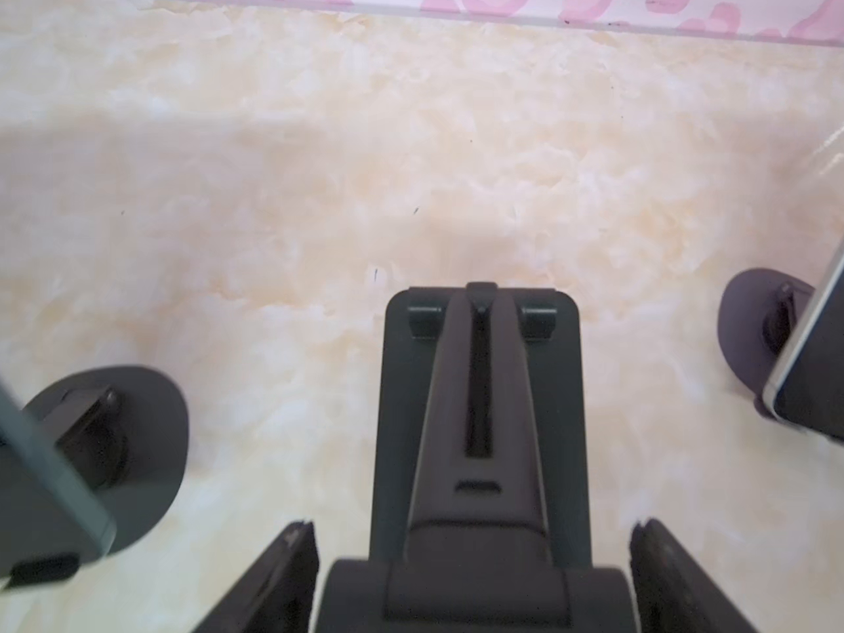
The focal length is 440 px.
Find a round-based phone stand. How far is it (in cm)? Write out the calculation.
Pixel: (112, 413)
Edge pixels: (85, 371), (167, 508)
Apparent size = sqrt((167 - 85)^2 + (508 - 371)^2) = 160 px
Real size: about 7.9 cm
Distance from the camera = focal length * real size / apparent size = 440 * 7.9 / 160 = 21.7 cm
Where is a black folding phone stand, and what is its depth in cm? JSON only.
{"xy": [475, 599], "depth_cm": 6.5}
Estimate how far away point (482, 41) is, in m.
0.341
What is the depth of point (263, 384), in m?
0.226
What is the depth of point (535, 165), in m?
0.297
